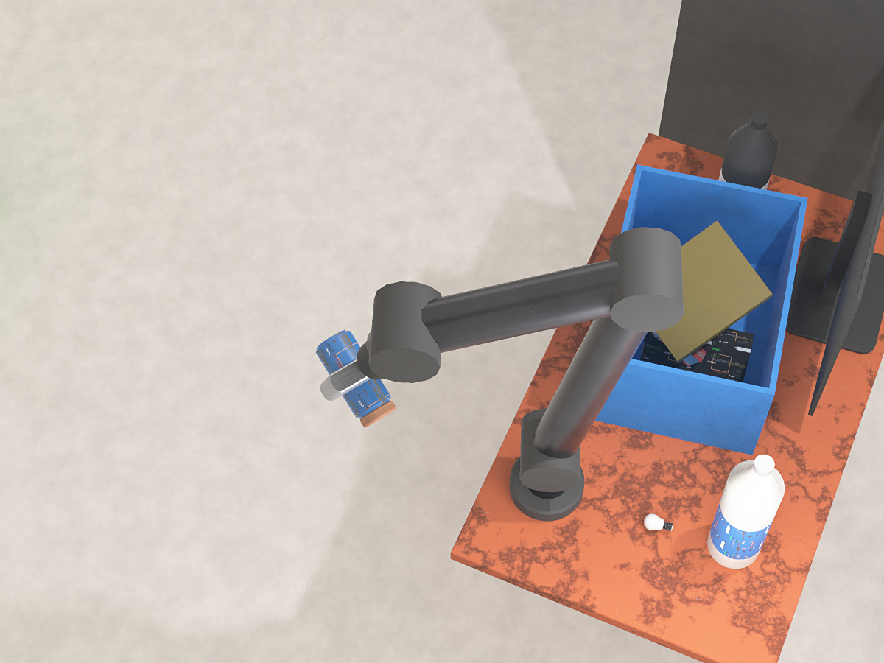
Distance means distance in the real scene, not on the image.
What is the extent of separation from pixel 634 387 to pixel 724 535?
28.6 centimetres

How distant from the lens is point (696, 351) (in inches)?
106.09

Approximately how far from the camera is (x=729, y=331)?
271.1 centimetres

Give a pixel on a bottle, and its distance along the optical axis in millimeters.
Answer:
(745, 512), 2382 millimeters

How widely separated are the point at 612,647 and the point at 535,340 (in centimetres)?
80.9

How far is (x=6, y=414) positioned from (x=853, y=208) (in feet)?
7.045

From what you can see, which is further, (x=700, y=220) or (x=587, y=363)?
(x=700, y=220)

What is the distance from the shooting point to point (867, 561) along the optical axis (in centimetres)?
354.7

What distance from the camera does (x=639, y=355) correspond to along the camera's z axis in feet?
9.110

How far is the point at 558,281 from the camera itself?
81.04 inches

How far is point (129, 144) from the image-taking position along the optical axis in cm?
418.7

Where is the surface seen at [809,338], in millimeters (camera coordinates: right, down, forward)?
(664, 13, 2787)

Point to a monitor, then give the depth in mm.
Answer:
(843, 283), 2734 mm

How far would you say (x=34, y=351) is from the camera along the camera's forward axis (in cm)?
385.9

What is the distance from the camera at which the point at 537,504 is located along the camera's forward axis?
2.596 metres

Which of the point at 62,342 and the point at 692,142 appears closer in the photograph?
the point at 692,142

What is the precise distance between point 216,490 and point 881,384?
5.359 feet

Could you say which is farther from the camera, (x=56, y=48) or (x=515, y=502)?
(x=56, y=48)

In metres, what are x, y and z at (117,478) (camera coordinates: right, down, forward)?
(-0.773, 0.350, 3.679)
